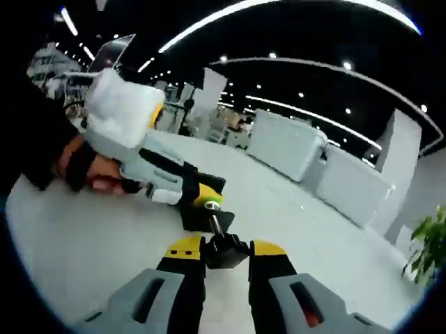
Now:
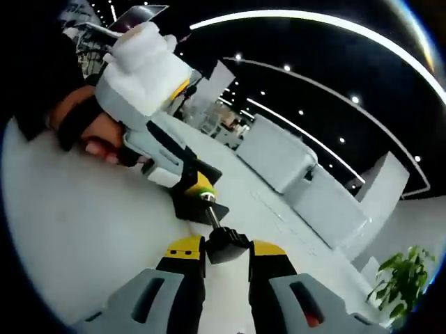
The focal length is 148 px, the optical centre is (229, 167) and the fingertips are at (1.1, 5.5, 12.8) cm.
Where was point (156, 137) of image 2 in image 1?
[151, 162]
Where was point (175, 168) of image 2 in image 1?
[175, 185]
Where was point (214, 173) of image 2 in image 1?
[216, 181]
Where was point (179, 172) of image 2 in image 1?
[179, 189]
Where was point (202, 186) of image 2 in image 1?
[206, 196]
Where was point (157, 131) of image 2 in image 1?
[151, 156]
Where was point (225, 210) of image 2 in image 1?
[231, 216]
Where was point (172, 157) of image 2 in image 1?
[170, 176]
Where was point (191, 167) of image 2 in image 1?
[192, 181]
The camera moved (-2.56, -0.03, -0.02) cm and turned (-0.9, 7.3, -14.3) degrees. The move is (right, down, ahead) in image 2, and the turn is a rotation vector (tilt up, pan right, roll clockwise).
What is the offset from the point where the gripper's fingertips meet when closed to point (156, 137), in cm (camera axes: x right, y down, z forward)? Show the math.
Match in image 1: (151, 162)
Lens distortion: small
Corrected for the turn = (151, 162) rotated by (0.9, -7.3, 14.3) degrees = (129, 136)
Parallax in x = 129 - 156 = -27 px
Pixels from centre = 129 - 229 = -100 px
Depth = (focal length · move right - pixels from centre · move ahead) / parallax = (148 · (-2.56) - (-100) · (-0.02)) / (-27) = (-378.88 - 2) / (-27) = -380.88 / (-27) = 14.1 cm
Right of the camera ≈ -7.7 cm
Down from the camera ≈ -3.2 cm
From the fingertips = (right, down, depth) - fingertips = (-7.7, -3.2, 14.1) - (1.1, 5.5, 12.8) = (-8.8, -8.7, 1.3) cm
Between the fingers? no
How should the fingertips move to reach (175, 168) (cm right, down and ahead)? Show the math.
Match in image 1: (175, 185)
Lens distortion: too large to triangulate
Estimated depth ≈ 13.5 cm
Right of the camera ≈ -5.1 cm
Down from the camera ≈ 0.0 cm
From the fingertips = (right, down, depth) - fingertips = (-5.1, 0.0, 13.5) - (1.1, 5.5, 12.8) = (-6.2, -5.5, 0.7) cm
Between the fingers? no
